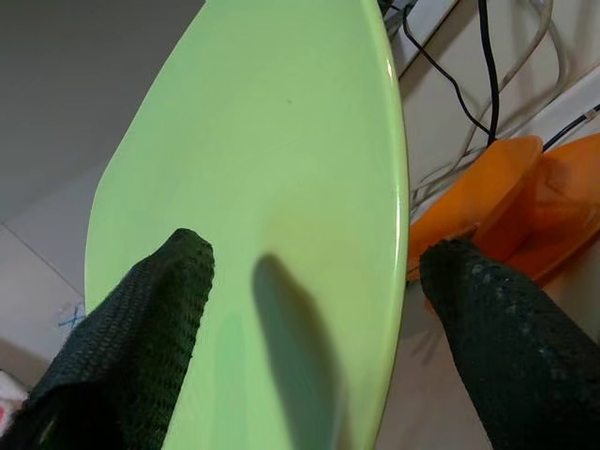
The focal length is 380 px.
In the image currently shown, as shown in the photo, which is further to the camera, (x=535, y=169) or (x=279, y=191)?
(x=535, y=169)

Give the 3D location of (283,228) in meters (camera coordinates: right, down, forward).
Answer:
(-0.005, 0.002, 0.115)

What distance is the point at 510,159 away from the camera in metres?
0.386

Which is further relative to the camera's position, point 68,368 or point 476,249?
point 476,249

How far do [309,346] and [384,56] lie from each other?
0.230 feet

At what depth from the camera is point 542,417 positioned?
0.198 feet

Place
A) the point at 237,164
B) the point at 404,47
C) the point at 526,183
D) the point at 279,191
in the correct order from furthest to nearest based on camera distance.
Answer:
1. the point at 404,47
2. the point at 526,183
3. the point at 237,164
4. the point at 279,191

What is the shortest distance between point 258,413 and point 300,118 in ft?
0.289

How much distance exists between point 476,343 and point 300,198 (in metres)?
0.059

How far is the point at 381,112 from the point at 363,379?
5.5 centimetres

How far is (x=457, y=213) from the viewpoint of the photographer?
44.3 centimetres

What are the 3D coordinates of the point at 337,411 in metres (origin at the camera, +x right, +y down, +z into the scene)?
(0.008, 0.041, 0.080)

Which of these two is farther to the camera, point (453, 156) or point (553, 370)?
point (453, 156)

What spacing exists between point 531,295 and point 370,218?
0.111 feet

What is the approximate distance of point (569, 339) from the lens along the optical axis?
6.0 cm

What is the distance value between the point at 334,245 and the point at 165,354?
1.81 inches

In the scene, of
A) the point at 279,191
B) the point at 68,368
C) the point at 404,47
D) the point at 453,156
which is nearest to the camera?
the point at 68,368

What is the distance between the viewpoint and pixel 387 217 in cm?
8.1

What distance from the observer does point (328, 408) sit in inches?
3.33

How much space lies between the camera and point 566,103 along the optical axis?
1.411 ft

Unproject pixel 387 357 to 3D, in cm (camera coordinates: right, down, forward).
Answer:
(1.8, 2.8, 7.8)

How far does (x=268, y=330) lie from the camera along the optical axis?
112 millimetres

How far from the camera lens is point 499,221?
12.58 inches
